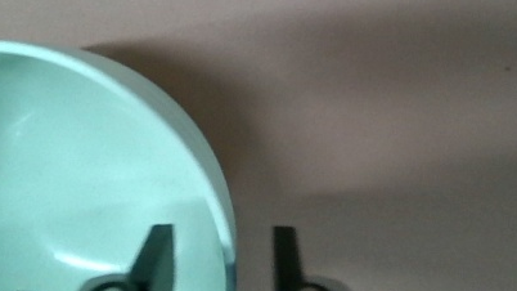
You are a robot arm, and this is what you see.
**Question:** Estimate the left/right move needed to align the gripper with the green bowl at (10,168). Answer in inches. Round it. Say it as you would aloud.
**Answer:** three inches left

